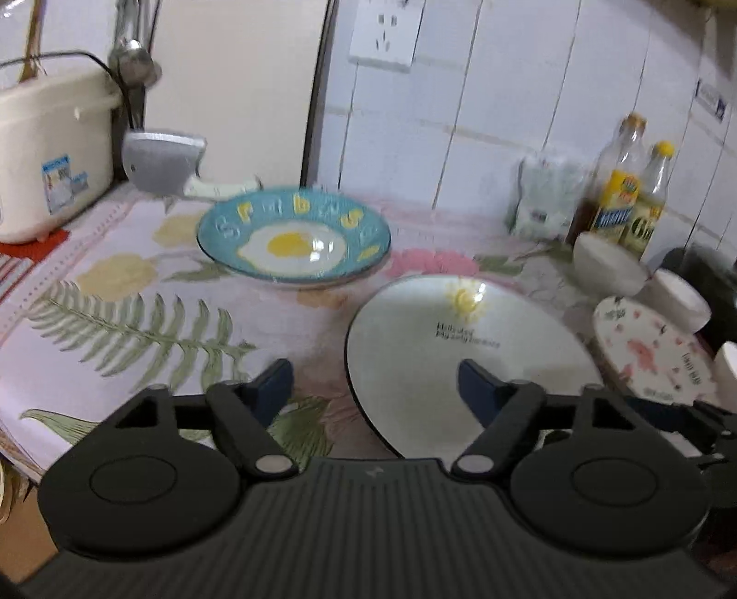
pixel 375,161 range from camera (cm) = 49
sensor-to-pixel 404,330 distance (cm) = 27
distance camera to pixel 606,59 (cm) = 36
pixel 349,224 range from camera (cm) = 40
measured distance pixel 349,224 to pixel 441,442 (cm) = 27
